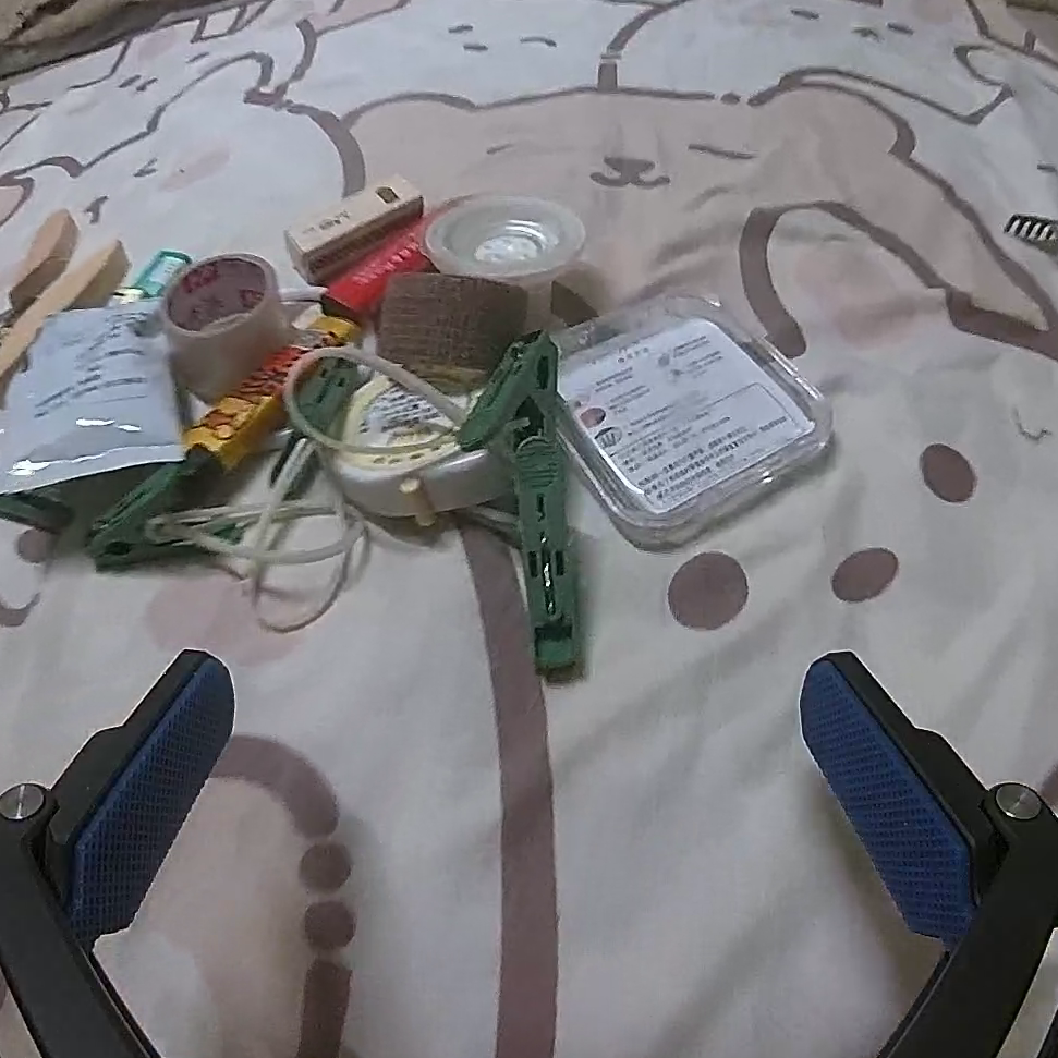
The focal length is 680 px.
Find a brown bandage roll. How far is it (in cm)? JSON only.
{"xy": [450, 331], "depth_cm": 18.3}
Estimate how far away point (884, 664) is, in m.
0.138
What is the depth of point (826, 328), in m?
0.207
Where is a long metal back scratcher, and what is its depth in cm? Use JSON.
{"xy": [1044, 233], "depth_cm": 22.9}
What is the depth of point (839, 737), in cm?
9.1
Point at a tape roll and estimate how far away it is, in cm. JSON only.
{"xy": [227, 321], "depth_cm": 20.3}
